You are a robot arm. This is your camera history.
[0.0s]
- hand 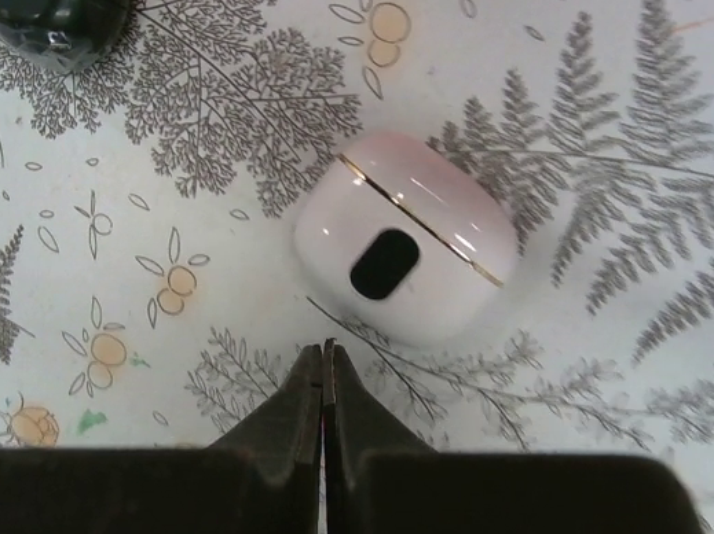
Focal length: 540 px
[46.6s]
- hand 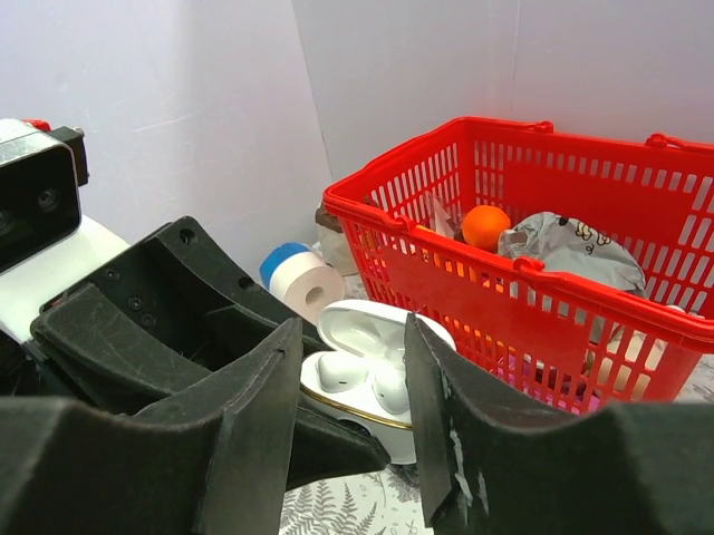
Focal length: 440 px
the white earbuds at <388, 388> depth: 6 inches
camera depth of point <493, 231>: 27 inches
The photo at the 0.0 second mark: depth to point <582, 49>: 6 inches
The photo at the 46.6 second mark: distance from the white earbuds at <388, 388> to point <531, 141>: 24 inches
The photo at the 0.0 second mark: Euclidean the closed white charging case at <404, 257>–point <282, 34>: 3 inches
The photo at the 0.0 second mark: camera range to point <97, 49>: 6 inches
